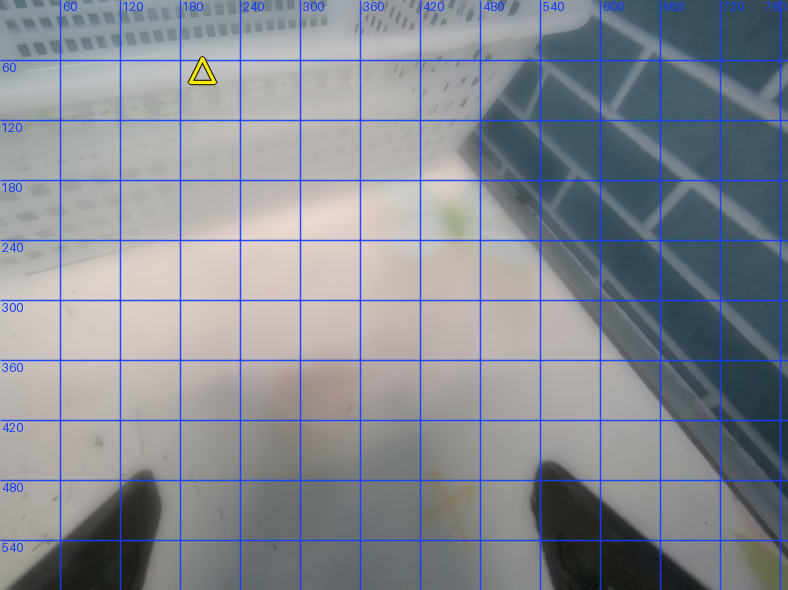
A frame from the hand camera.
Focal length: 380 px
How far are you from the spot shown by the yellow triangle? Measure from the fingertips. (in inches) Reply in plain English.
It's 4.7 inches.

